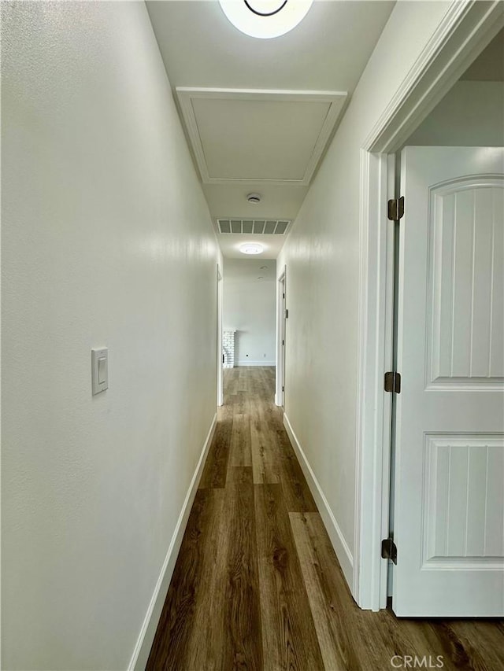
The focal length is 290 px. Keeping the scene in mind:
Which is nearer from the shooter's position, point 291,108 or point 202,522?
point 291,108

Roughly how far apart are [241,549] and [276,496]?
0.58 metres

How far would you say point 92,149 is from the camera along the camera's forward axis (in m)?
0.71

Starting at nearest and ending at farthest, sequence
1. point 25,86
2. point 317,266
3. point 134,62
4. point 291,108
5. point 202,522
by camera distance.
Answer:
point 25,86 < point 134,62 < point 291,108 < point 202,522 < point 317,266

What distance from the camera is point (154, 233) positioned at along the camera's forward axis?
1192mm

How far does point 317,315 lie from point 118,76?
1.71 m

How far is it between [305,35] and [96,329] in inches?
55.6

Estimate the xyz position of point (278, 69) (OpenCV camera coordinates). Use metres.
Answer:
(0.12, -1.21, 1.32)

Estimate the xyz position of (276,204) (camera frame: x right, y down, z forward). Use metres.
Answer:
(0.24, -1.26, 2.79)

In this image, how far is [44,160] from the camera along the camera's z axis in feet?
1.77

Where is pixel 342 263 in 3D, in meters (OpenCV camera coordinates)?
(0.50, -0.40, 1.61)

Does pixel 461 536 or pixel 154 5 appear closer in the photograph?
pixel 154 5

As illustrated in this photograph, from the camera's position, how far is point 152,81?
114 centimetres

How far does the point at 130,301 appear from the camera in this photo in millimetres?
951

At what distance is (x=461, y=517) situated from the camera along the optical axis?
1.28 meters

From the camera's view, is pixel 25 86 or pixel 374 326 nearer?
pixel 25 86

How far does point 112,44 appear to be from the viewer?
81 cm

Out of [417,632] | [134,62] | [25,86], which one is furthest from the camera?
[417,632]

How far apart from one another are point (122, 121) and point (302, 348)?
2.19m

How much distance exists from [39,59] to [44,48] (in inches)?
1.4

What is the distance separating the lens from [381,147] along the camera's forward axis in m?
1.24

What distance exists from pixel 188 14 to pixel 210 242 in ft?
6.57

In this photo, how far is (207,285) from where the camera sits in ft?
9.46
